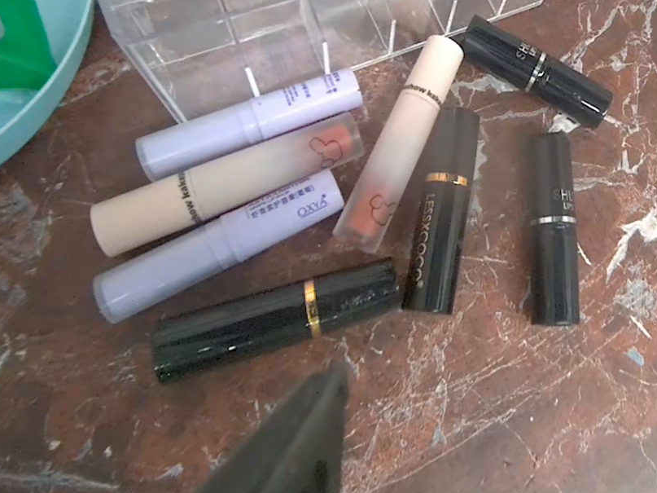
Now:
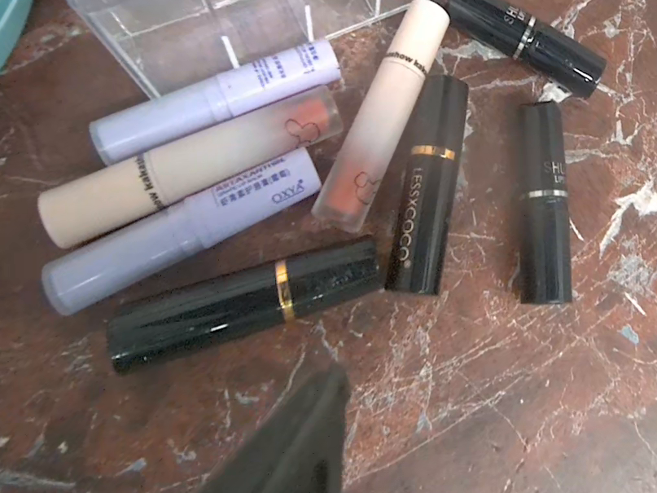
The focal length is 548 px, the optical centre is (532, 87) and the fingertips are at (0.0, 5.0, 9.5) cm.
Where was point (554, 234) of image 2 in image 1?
[563, 259]
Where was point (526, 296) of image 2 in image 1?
[536, 317]
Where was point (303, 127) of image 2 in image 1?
[328, 146]
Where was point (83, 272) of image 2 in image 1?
[129, 283]
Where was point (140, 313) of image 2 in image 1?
[179, 328]
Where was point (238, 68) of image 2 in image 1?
[262, 96]
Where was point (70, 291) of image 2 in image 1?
[117, 300]
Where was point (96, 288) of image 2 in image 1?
[140, 299]
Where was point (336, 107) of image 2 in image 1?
[358, 133]
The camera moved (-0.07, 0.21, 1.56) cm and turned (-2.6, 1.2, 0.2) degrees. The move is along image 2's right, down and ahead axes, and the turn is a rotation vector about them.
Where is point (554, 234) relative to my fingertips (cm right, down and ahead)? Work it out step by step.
Same point in image 1: (563, 259)
Lens distortion: small
Corrected for the turn = (563, 259) rotated by (2.6, -1.2, -0.2) degrees = (552, 232)
Disparity in x = 552 - 554 = -2 px, too small to triangulate
Depth by eye ≈ 21.4 cm
Right of the camera ≈ 0.9 cm
Down from the camera ≈ 5.4 cm
Offset = (right, down, depth) - fingertips = (0.9, 5.4, 21.4) - (0.0, 5.0, 9.5) = (0.9, 0.4, 11.9) cm
Between the fingers? no
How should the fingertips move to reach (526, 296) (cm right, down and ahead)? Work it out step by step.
Same point in image 1: (536, 317)
Lens distortion: small
Corrected for the turn = (536, 317) rotated by (2.6, -1.2, -0.2) degrees = (525, 288)
Disparity in y = 288 - 296 = -8 px, too small to triangulate
Depth by eye ≈ 20.8 cm
Right of the camera ≈ -0.2 cm
Down from the camera ≈ 7.4 cm
Offset = (right, down, depth) - fingertips = (-0.2, 7.4, 20.8) - (0.0, 5.0, 9.5) = (-0.2, 2.4, 11.3) cm
Between the fingers? no
